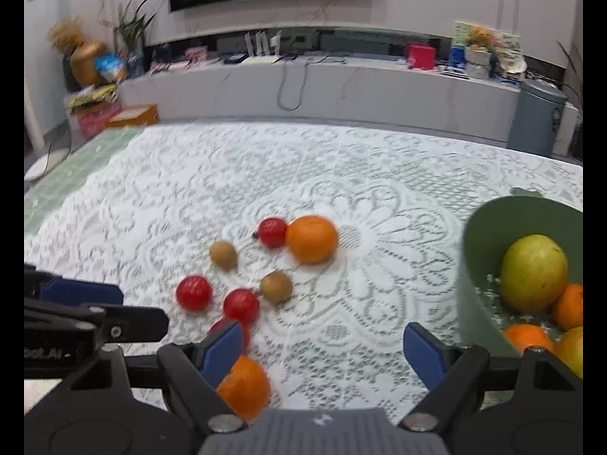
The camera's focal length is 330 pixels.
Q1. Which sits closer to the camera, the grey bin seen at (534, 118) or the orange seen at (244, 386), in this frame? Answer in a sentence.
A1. The orange is the nearer one.

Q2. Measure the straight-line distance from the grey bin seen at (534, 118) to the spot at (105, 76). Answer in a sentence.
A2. That's roughly 2.59 metres.

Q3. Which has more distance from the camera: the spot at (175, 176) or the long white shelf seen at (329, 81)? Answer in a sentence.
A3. The long white shelf seen at (329, 81) is the more distant one.

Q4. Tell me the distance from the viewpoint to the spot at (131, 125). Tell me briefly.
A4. Looks like 1.77 metres.

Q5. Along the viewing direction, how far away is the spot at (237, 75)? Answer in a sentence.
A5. The spot at (237, 75) sits about 1.68 metres away.

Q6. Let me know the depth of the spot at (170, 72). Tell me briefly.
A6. Depth: 1.75 metres.

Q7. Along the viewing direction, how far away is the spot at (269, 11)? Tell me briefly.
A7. About 1.64 metres.

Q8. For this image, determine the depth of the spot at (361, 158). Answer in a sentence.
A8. I'd say 0.48 metres.

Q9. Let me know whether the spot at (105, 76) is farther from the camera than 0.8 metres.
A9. yes

